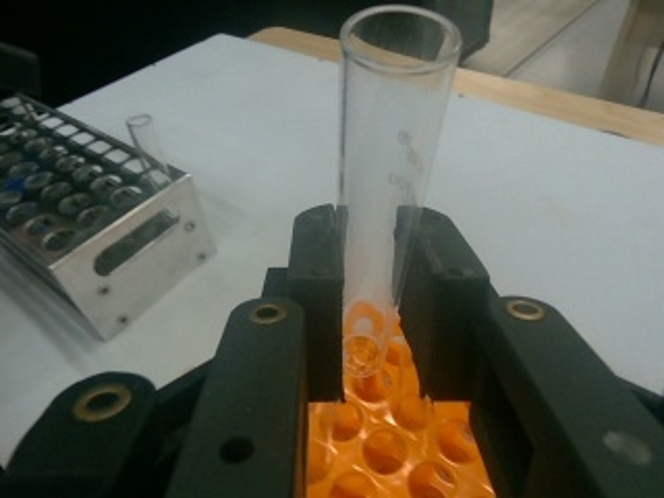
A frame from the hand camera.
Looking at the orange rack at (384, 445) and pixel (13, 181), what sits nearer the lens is the orange rack at (384, 445).
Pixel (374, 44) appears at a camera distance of 7 centimeters.
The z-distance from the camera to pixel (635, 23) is 131 centimeters.
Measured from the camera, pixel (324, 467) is 18 centimeters away.
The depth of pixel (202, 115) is 50 centimeters.
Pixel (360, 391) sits 21 centimeters from the camera.
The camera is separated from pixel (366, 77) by 7 centimeters.
